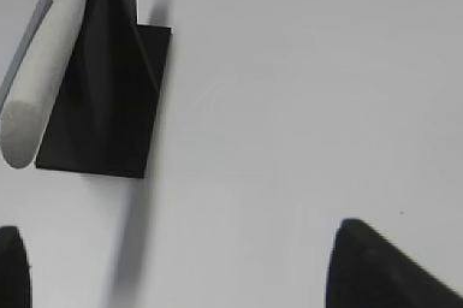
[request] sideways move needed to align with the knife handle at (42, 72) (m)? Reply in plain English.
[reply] The left-right offset of the knife handle at (42, 72) with respect to the end effector is 0.060m left.
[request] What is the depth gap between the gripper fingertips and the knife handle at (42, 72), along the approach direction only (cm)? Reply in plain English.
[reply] The forward offset of the knife handle at (42, 72) from the gripper's fingertips along the gripper's axis is 15.9cm.
